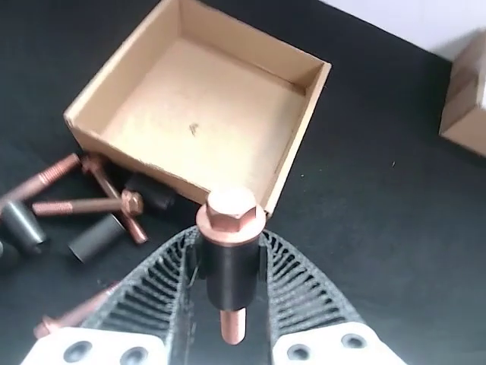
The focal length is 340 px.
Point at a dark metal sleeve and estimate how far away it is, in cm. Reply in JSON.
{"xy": [100, 236], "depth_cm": 25.0}
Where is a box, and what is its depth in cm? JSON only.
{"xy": [201, 104], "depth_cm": 31.8}
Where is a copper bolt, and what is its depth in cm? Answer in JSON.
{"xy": [44, 179], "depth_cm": 26.0}
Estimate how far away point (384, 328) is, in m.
0.262
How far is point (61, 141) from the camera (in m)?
0.291
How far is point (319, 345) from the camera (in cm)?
7.5
